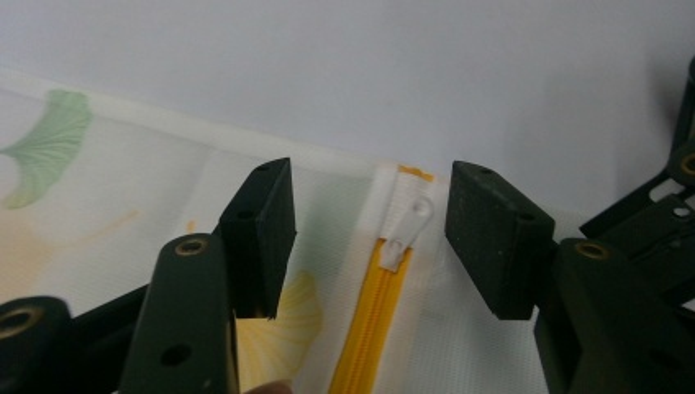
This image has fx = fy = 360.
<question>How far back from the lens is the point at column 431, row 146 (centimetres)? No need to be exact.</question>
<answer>14</answer>
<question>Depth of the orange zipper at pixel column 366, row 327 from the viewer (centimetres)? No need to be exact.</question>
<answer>11</answer>
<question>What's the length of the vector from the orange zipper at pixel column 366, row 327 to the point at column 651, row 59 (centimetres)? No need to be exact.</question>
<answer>17</answer>
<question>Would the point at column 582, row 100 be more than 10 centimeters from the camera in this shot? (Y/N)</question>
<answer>Y</answer>
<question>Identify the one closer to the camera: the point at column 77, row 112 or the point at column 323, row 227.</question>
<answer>point at column 323, row 227</answer>
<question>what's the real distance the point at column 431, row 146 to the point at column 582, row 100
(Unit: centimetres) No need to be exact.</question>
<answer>7</answer>
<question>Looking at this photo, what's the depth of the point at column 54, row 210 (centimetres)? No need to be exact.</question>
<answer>14</answer>
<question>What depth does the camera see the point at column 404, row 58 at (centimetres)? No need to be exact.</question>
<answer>16</answer>
